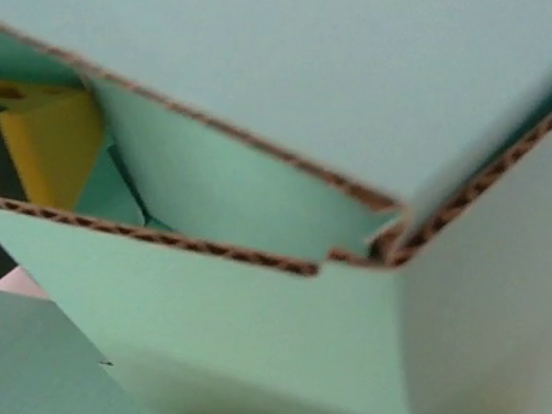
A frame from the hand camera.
- pixel (480,32) depth estimate: 64 millimeters
- depth difference (pixel (219,389) farther than pixel (399,305)): 28 millimeters
- which nearer pixel (474,357) vs pixel (74,191): pixel (474,357)
- more distant of pixel (43,330) / pixel (133,234): pixel (43,330)
